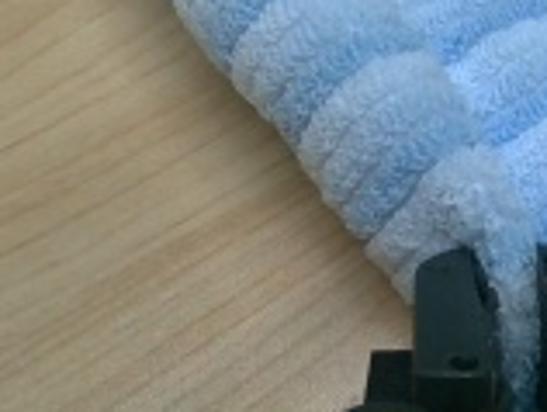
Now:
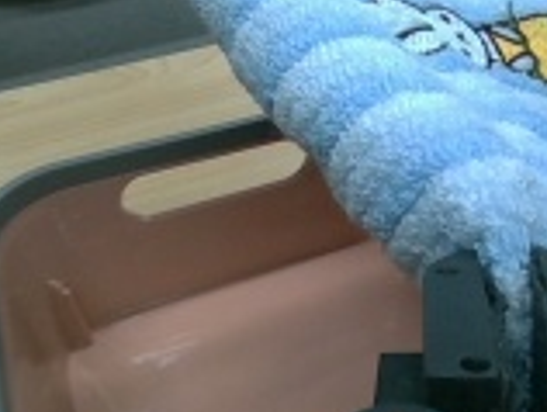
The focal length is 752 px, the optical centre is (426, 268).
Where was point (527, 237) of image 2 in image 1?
moved
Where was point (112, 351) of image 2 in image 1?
out of view
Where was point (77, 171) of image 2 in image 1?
out of view
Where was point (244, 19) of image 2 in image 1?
moved
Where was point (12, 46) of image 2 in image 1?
out of view
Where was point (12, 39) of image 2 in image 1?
out of view
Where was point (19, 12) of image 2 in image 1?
out of view
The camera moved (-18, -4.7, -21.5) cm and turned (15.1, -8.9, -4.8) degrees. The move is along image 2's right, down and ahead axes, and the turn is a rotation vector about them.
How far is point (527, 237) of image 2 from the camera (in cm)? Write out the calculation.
Match in image 1: it moved, so can't triangulate
Depth by eye ≈ 12.3 cm
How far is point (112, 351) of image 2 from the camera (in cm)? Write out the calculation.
Match in image 1: out of view, so can't triangulate
Depth by eye ≈ 33.7 cm
